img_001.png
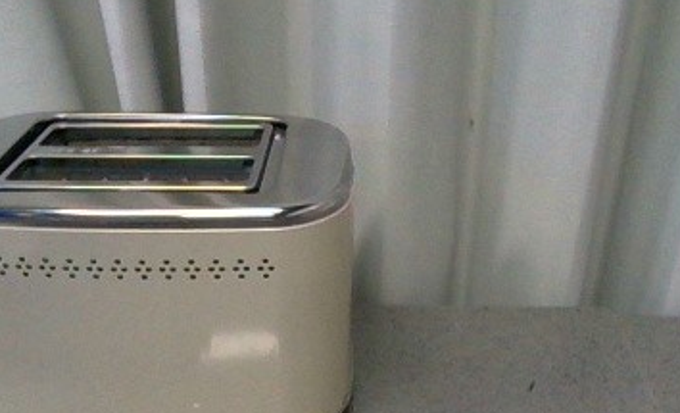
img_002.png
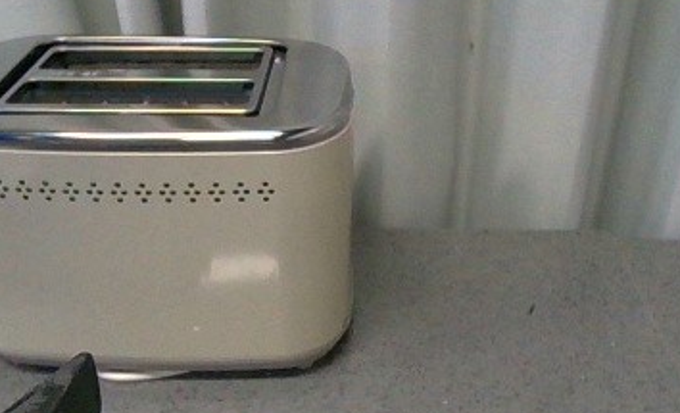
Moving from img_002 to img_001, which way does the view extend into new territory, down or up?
up
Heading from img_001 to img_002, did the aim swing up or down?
down
